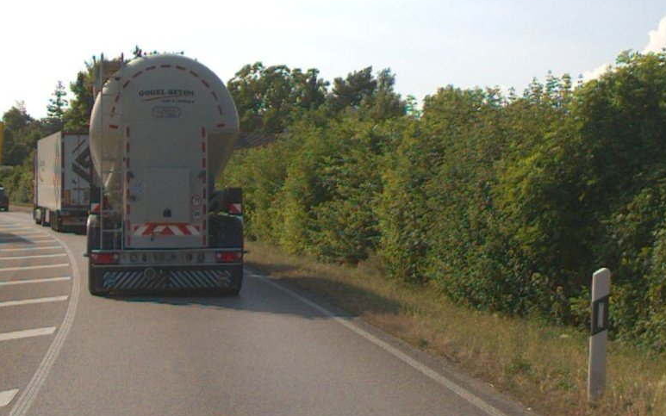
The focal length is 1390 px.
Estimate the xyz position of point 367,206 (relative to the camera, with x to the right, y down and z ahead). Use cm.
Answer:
(78, -4, 3202)

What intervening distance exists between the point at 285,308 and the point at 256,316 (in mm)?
1167

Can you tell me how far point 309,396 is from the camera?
11.1 metres

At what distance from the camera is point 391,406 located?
10.7 m

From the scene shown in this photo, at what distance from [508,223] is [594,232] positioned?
6.06 ft

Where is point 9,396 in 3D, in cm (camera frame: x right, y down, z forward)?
(-253, 141, 1080)

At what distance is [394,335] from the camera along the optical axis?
1627 cm

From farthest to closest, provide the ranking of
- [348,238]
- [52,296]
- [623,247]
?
[348,238], [52,296], [623,247]

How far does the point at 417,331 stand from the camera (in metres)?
16.1

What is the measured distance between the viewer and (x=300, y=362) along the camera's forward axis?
44.3ft

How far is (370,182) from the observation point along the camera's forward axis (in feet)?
105

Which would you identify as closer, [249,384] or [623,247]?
[249,384]

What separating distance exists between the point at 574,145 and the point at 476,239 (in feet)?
10.5

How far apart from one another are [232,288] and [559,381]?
1101 centimetres

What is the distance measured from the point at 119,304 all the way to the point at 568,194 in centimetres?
677

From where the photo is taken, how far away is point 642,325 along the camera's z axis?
16.3m

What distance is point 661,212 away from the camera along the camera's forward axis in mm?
16587

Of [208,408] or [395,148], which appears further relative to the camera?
[395,148]

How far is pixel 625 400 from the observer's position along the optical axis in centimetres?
1062

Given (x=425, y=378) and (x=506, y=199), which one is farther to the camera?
(x=506, y=199)

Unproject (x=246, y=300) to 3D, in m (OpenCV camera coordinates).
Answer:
(-1.34, 1.36, 21.53)

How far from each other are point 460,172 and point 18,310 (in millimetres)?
7205

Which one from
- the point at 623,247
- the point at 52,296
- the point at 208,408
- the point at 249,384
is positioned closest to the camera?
the point at 208,408
